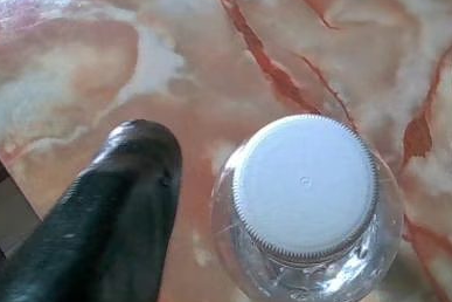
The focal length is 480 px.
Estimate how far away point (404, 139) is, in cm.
23.8
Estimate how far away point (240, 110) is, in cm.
24.8
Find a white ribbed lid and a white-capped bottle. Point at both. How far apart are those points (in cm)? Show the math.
White ribbed lid: pixel (305, 173), depth ≈ 9.0 cm
White-capped bottle: pixel (307, 205), depth ≈ 8.8 cm
Difference across the image ≈ 0.5 cm
Depth difference = 9.0 - 8.8 = 0.2 cm
Total distance = sqrt(difference across the image^2 + depth difference^2) = sqrt(0.5^2 + 0.2^2) = 0.5 cm
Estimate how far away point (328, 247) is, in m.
0.09
